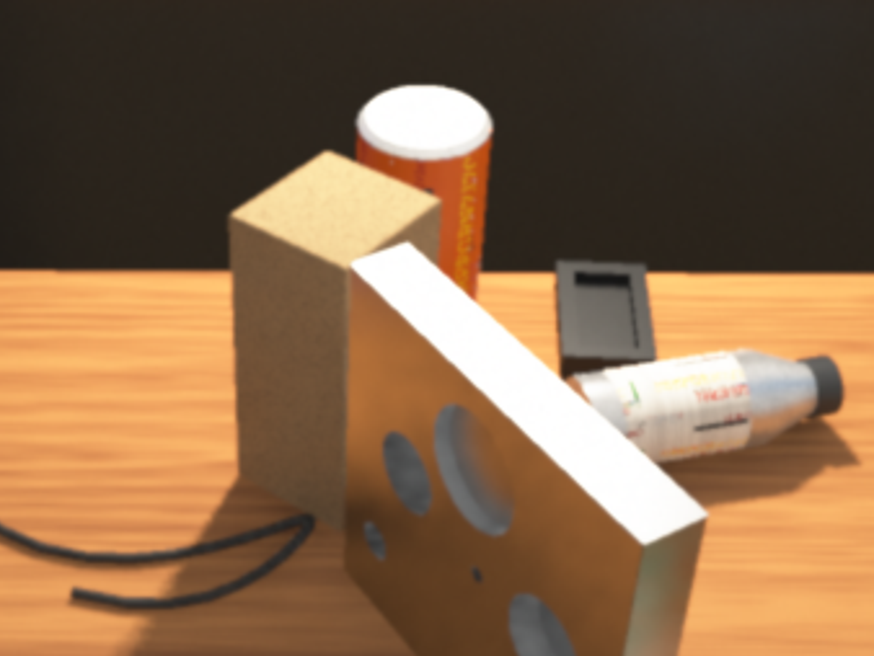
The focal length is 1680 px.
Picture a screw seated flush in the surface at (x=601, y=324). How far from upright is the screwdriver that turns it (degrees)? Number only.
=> 0
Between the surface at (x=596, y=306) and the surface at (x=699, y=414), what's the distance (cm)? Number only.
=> 12.8
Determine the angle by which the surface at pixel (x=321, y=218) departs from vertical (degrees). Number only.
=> 90
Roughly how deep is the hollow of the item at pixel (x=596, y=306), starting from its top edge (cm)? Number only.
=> 0.8
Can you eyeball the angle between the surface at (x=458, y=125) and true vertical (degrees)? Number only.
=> 89
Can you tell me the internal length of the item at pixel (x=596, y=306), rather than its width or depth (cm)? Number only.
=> 6.5
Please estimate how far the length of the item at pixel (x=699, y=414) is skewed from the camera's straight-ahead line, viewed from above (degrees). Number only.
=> 71
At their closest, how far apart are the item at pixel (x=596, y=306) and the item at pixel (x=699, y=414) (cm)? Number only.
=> 2.3
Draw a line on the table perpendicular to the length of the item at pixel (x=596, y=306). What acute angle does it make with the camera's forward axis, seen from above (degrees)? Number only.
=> 89
